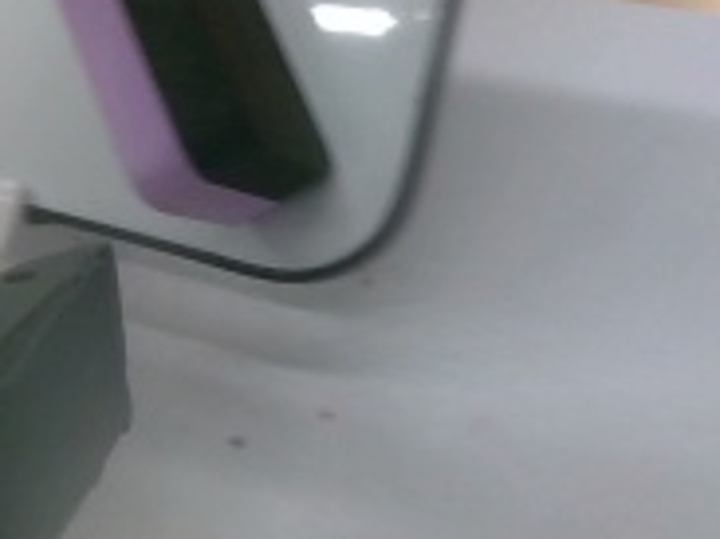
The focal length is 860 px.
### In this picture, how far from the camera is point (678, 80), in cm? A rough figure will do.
33cm.

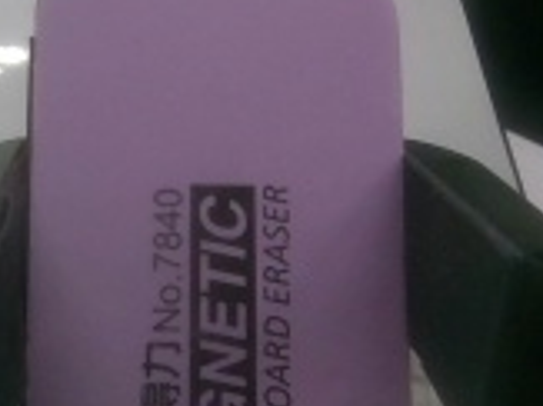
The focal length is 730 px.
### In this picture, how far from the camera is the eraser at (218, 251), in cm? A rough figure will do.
8cm.

